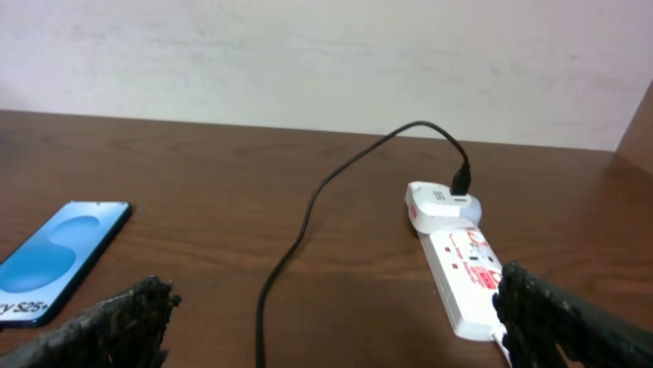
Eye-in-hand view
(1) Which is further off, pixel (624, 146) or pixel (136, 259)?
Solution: Pixel (624, 146).
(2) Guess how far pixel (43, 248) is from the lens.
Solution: Approximately 312 millimetres.
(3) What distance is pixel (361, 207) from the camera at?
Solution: Approximately 418 millimetres.
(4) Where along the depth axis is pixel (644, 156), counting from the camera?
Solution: Approximately 580 millimetres.
